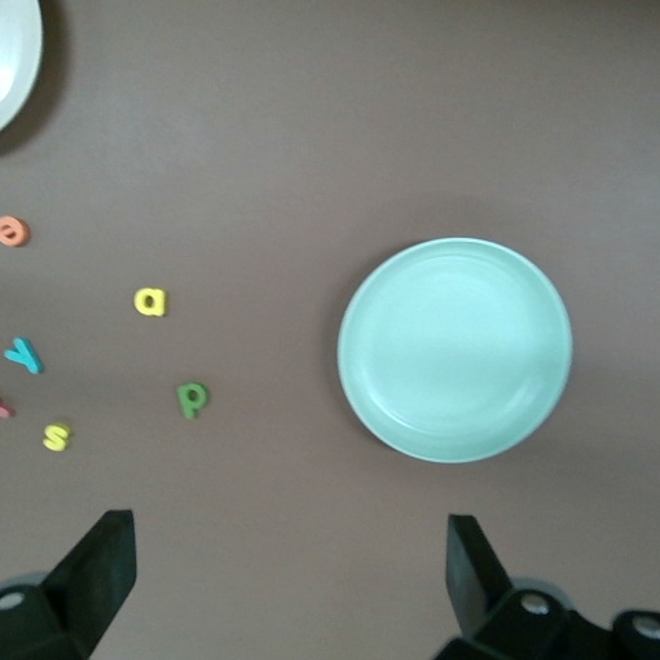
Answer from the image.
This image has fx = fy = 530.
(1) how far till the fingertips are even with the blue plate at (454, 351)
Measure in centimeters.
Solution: 31.6
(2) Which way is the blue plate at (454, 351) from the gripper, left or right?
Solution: right
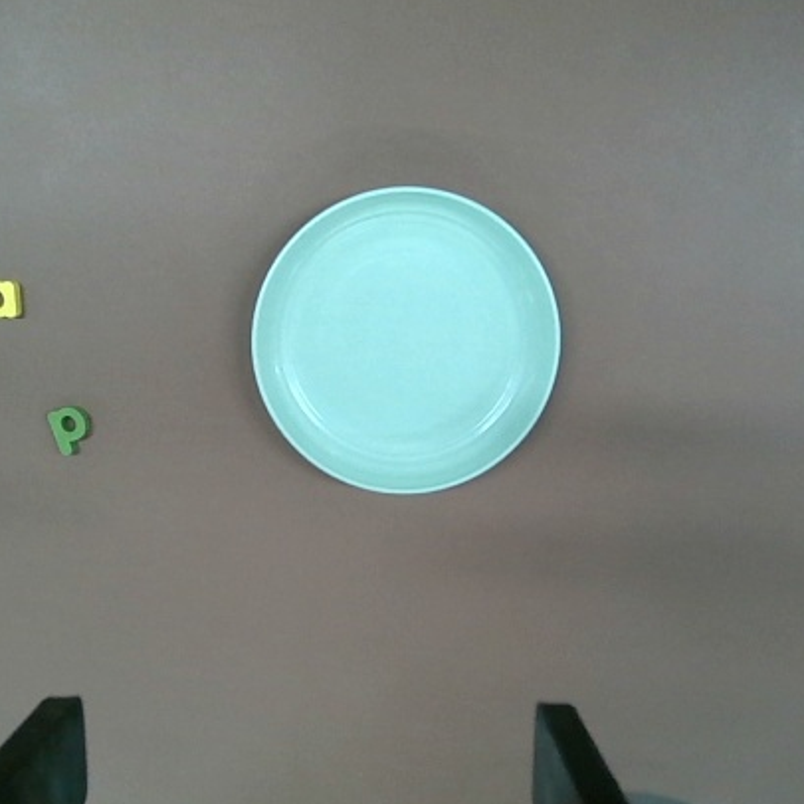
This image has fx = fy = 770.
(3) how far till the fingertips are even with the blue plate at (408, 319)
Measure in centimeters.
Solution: 36.0
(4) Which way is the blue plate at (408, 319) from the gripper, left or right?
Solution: right
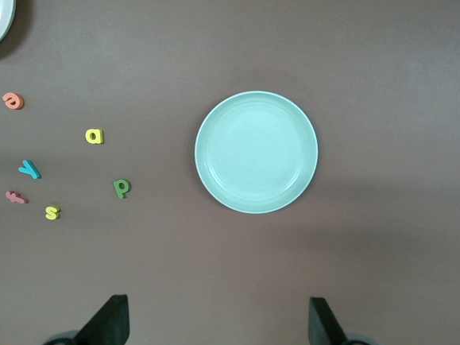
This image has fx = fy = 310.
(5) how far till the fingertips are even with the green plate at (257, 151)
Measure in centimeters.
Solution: 36.4
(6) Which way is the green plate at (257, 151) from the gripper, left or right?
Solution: right
